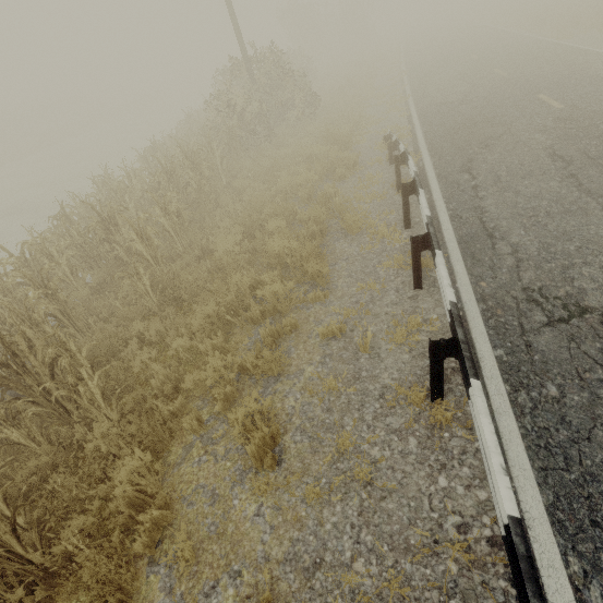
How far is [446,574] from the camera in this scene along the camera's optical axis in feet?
9.22

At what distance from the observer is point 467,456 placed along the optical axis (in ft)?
11.4

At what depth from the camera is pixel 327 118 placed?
48.4 ft

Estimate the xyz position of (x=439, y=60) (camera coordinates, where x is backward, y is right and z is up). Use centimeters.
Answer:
(-2056, 831, 1452)

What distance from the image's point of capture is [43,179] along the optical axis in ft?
85.3

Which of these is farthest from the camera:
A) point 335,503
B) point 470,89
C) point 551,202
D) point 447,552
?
point 470,89

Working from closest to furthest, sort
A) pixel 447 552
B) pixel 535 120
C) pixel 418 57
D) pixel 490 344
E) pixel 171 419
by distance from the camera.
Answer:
pixel 447 552 → pixel 490 344 → pixel 171 419 → pixel 535 120 → pixel 418 57

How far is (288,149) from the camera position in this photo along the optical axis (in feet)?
41.1

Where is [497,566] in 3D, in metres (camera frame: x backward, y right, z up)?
(-2.81, 1.51, -2.04)

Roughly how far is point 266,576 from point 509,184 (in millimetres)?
7556

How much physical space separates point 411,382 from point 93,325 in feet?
19.9

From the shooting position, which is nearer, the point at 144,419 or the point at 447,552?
the point at 447,552

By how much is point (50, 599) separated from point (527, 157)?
10512mm

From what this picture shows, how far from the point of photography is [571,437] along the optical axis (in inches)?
128

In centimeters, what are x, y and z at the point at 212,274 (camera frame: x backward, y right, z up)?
(-794, -205, 64)

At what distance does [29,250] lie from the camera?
24.0ft

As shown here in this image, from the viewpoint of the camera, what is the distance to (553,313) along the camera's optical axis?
4.32 meters

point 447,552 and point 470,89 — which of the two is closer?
point 447,552

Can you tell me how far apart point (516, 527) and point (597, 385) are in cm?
218
